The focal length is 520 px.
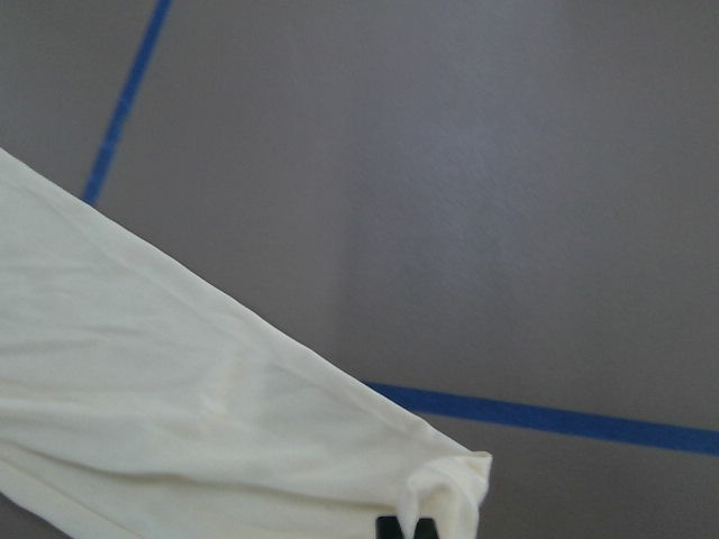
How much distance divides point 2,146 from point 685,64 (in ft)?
1.29

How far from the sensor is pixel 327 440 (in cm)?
22.3

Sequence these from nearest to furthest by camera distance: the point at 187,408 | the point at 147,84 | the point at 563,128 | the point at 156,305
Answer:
the point at 187,408 < the point at 156,305 < the point at 563,128 < the point at 147,84

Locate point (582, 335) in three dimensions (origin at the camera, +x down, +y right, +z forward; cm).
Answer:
(3.1, 10.1, 23.7)

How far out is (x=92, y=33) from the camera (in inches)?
13.06

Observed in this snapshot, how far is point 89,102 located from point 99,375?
0.554ft

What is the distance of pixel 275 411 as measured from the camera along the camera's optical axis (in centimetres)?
23.1

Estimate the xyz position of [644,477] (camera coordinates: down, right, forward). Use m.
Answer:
(0.087, 0.117, 0.214)

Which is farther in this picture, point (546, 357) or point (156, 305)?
point (156, 305)

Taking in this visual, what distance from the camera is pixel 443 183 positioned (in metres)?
0.27

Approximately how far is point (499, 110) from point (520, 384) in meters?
0.15

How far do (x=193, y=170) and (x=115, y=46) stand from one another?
112 millimetres

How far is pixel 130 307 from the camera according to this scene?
256mm

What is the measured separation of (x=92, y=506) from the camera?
22.6 centimetres

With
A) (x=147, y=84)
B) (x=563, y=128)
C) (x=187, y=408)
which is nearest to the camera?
(x=187, y=408)

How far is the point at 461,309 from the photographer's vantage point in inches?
9.69

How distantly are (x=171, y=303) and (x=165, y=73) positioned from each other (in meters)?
0.15

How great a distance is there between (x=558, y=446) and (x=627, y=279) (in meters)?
0.09

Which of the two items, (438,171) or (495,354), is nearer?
(495,354)

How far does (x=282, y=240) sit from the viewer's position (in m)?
0.27

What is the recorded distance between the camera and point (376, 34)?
1.021ft

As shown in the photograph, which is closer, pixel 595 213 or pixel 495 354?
pixel 495 354

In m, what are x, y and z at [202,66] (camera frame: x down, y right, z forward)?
(-0.121, -0.095, 0.314)
